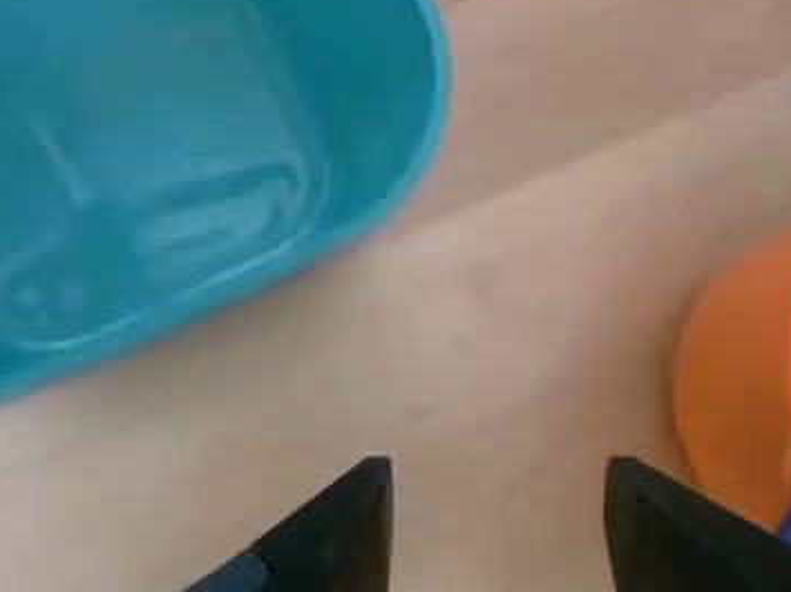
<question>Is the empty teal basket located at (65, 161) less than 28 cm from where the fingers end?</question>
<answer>yep</answer>
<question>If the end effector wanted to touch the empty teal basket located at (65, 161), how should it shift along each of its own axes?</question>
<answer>8.7 cm left, 4.3 cm up and 6.0 cm forward</answer>
